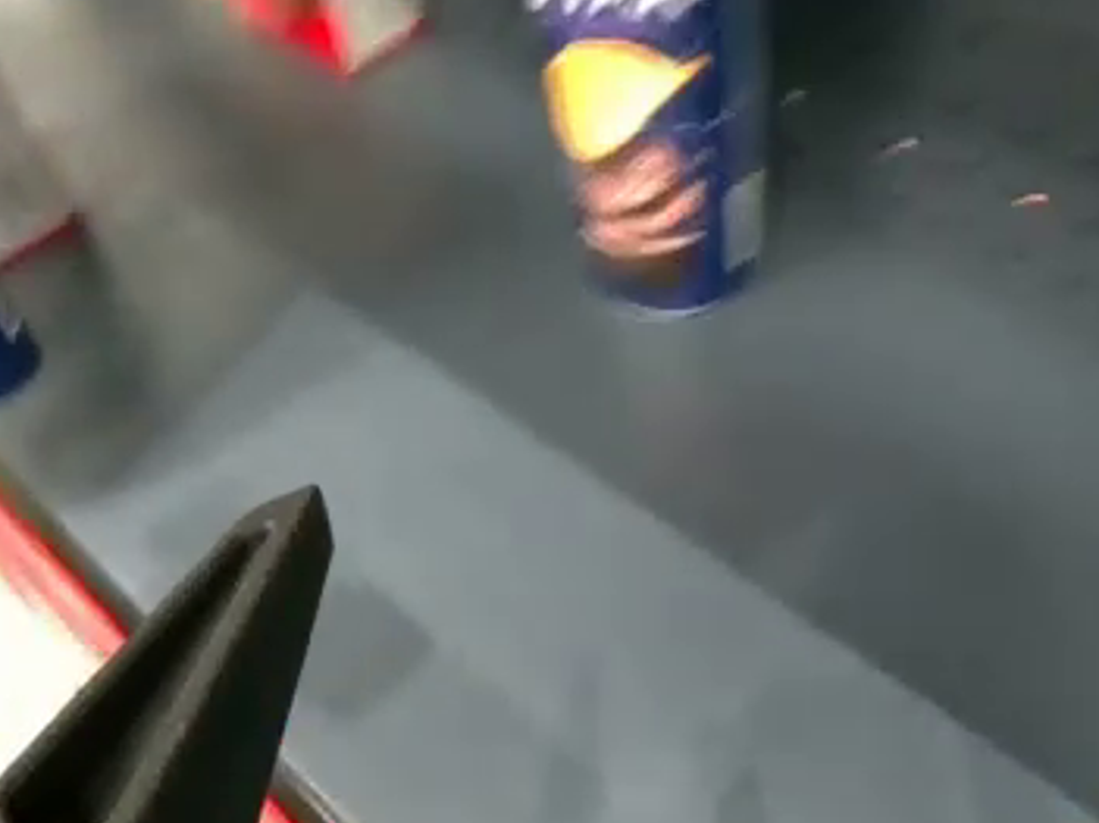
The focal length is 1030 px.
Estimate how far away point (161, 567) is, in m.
0.334
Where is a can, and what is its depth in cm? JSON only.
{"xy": [655, 54], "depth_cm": 30.7}
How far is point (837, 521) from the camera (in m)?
0.327
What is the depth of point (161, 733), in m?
0.084
